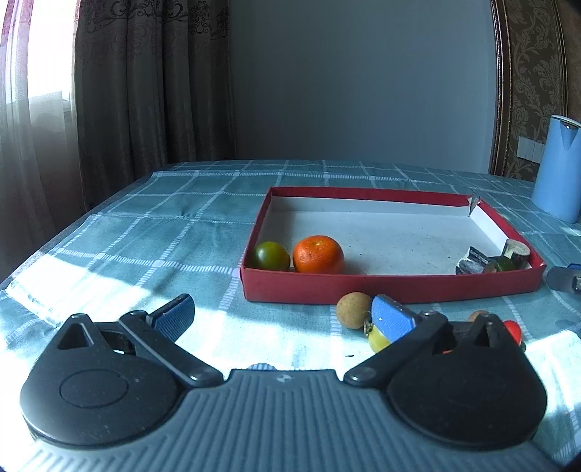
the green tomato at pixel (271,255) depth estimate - 0.22 m
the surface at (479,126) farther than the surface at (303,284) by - 0.68 m
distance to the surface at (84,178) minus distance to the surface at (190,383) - 0.53 m
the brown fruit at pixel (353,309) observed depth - 0.18 m
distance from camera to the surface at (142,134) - 0.75 m
